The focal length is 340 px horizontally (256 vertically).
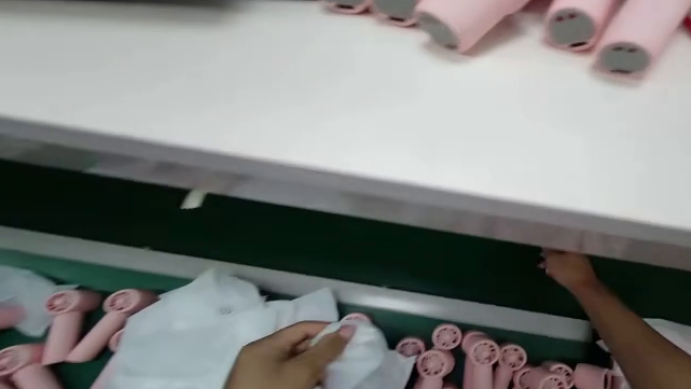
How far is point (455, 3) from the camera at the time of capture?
0.401 ft

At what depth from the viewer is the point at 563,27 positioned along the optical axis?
0.127 metres

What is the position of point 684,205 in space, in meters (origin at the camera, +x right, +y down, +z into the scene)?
(0.134, 0.007, 0.102)

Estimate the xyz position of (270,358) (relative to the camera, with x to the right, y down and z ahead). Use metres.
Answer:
(-0.052, 0.168, 0.307)

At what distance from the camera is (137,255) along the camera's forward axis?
28.42 inches

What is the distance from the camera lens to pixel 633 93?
0.394 ft

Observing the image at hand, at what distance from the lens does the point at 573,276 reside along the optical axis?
393 millimetres

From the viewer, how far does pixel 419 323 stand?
1.814ft

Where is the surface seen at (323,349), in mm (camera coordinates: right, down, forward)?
(-14, 172, 317)

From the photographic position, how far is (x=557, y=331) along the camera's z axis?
1.709 ft

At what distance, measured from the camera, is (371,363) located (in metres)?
0.299

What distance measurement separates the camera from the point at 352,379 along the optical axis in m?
0.305
